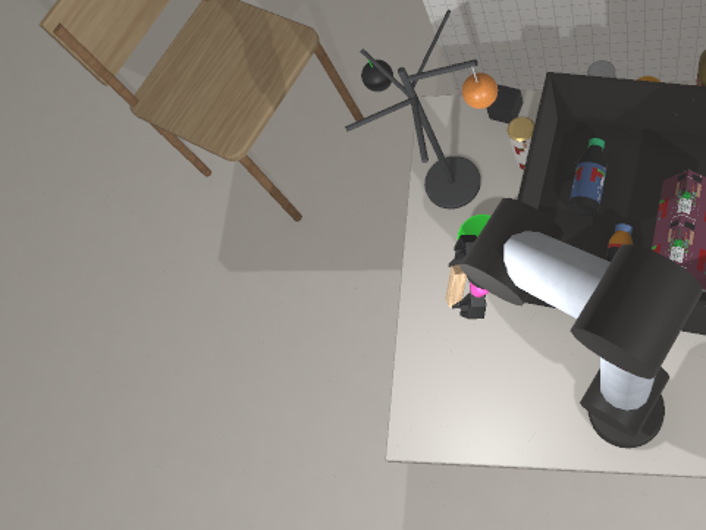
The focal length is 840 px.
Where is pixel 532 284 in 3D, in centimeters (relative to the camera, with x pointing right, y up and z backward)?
(21.5, -2.3, -100.4)

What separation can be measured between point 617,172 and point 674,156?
11.2cm

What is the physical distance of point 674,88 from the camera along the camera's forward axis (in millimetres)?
1454

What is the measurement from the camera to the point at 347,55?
281.8cm

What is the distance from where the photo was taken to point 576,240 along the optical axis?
1.585 m

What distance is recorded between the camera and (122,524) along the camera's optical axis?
248.6cm

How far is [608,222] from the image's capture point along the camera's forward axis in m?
1.577

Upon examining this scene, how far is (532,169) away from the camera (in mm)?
1510

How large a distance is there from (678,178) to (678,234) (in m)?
0.118

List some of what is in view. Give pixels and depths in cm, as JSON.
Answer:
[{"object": "box", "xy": [689, 222], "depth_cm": 143.6}, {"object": "block", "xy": [505, 104], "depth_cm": 167.0}, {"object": "can", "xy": [520, 138], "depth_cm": 154.7}, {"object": "bottle", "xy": [589, 179], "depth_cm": 155.7}]

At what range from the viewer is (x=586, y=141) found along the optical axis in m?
1.646

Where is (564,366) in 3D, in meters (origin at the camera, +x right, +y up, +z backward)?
(0.382, -0.183, -1.516)

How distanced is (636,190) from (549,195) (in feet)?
0.541

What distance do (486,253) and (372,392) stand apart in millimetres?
1380

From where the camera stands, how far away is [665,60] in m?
2.024
